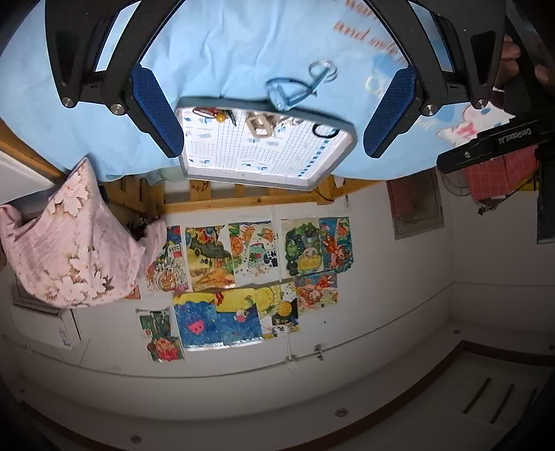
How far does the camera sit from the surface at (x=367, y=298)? I'd estimate 1.44 m.
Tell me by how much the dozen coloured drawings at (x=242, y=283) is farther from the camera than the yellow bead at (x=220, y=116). Roughly 0.87 m.
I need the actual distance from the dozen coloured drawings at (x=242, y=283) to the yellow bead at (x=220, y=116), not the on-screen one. The distance is about 1.04 m.
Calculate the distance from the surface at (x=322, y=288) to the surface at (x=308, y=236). They're about 0.36 m apart.
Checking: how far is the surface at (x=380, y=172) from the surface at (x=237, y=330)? Straight line: 1.15 m.
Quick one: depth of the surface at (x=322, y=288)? About 1.34 m from the camera.
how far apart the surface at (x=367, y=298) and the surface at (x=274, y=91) Close to 1.57 m.
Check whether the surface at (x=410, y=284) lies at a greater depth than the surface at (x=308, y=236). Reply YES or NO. YES.
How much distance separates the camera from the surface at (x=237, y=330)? Approximately 1.15 m.
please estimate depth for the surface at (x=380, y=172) I'd estimate 0.56 m.
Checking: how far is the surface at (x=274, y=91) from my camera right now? That's 0.30 m.
